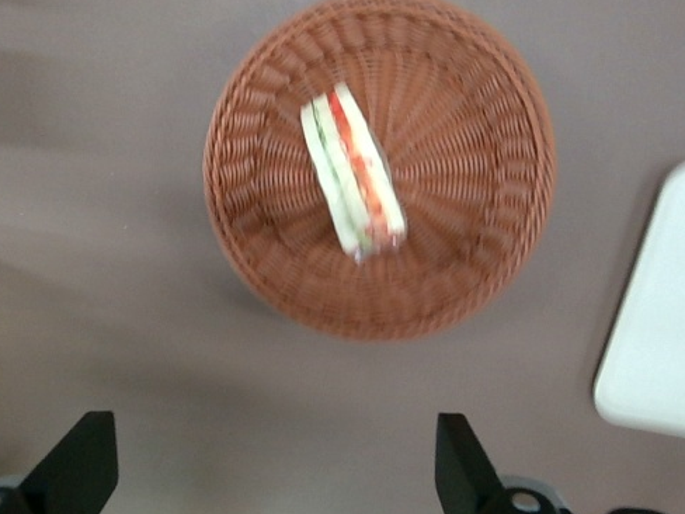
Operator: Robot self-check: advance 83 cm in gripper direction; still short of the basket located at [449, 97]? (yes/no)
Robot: No.
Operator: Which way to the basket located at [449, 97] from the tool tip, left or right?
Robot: Looks like right.
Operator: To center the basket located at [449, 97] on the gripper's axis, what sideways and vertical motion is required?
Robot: Shift 12.7 cm to the right and 12.8 cm up.
